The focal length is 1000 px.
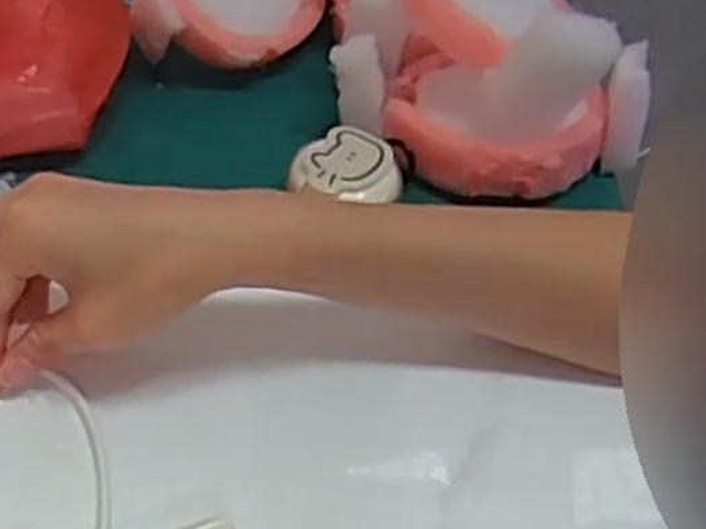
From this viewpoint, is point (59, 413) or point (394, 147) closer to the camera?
point (59, 413)

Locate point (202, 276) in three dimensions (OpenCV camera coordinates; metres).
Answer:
(-0.052, 0.004, 0.337)

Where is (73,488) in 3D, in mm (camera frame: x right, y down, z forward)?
(-98, 79, 336)

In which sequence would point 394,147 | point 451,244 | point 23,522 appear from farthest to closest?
point 394,147
point 451,244
point 23,522

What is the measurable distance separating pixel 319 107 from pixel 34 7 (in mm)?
154

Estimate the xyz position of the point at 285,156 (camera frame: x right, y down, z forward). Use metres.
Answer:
(-0.037, -0.055, 0.525)

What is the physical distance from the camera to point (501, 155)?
18.30 inches

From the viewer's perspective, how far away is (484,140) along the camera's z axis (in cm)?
46.8

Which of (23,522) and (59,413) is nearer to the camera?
(23,522)

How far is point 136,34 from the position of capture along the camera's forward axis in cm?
54.9

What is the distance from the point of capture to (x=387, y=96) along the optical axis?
0.502 meters

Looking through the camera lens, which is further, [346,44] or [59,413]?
[346,44]

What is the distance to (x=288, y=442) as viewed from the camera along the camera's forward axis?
361 millimetres

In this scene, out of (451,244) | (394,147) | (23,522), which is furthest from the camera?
(394,147)

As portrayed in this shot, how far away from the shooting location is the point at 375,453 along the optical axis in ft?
1.186

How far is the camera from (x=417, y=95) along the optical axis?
1.665 feet

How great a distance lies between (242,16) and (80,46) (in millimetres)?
91

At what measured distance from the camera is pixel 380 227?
352 mm

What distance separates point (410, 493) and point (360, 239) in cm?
9.1

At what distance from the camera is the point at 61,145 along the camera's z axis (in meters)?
0.481

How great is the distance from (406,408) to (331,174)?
0.123m

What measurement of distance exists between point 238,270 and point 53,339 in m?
0.074

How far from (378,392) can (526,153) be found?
14.3cm
